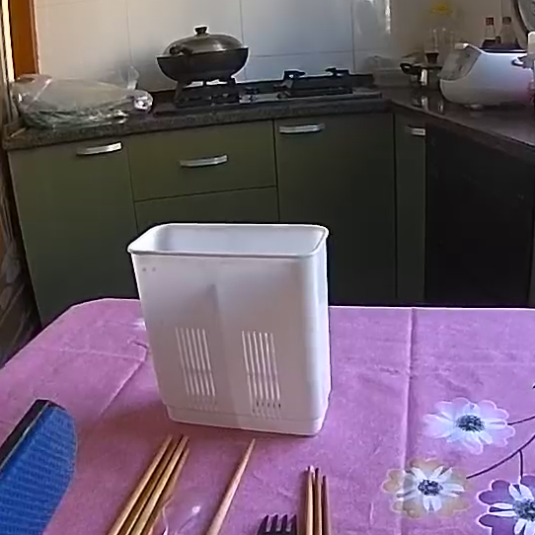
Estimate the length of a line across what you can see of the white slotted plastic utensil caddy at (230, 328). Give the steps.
True size ≈ 16.6 cm
Edges: (228, 223), (233, 429)
Size in the image = √((233 - 228)² + (429 - 223)²) = 206 px
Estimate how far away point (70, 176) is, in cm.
182.8
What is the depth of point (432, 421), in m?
0.47
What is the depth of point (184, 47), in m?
1.93
